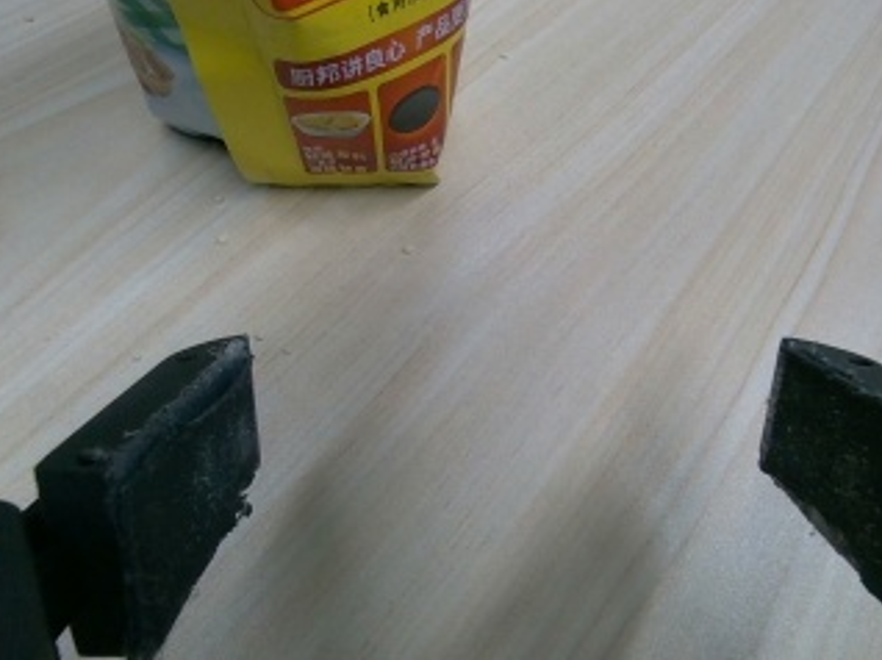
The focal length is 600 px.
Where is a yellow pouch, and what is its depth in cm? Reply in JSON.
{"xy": [325, 67], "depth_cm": 10.6}
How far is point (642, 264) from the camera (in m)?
0.14
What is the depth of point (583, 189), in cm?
15.6
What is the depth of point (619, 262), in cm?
14.5
